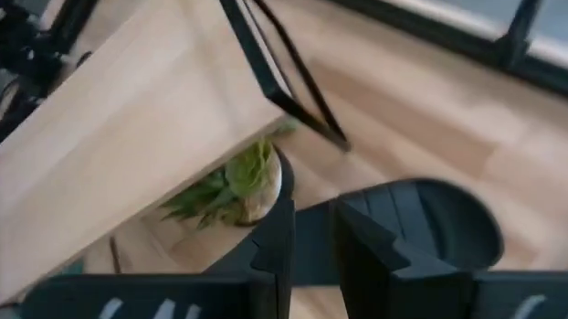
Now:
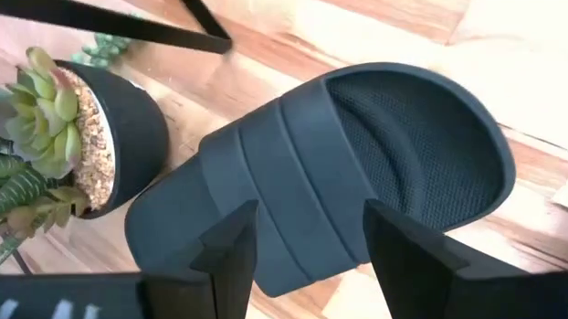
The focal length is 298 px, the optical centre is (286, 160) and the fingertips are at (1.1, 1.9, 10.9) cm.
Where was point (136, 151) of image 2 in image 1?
[286, 193]
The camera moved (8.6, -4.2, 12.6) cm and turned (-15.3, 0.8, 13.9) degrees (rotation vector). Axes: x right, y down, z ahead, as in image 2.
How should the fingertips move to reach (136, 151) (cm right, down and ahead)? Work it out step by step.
Match in image 1: (286, 193)
Lens distortion: small
With the camera's turn undone = (286, 193) rotated by (15.3, -0.8, -13.9) degrees = (280, 113)
Shift in x = 280 - 136 = 144 px
Pixels from centre = 280 - 286 = -6 px
Depth = (focal length × move right - pixels from centre × move ahead) / shift = (298 × 8.6 - (-6) × 12.6) / 144 = (2562.8 - (-75.6)) / 144 = 2638.4 / 144 = 18.3 cm
Right of the camera = (x - centre x) × depth / focal length = (136 - 286) × 18.3 / 298 = -9.2 cm
Down from the camera = (y - centre y) × depth / focal length = (151 - 160) × 18.3 / 298 = -0.6 cm
Offset = (right, down, depth) - fingertips = (-9.2, -0.6, 18.3) - (1.1, 1.9, 10.9) = (-10.3, -2.5, 7.4) cm
Is that point where the fingertips would close? no
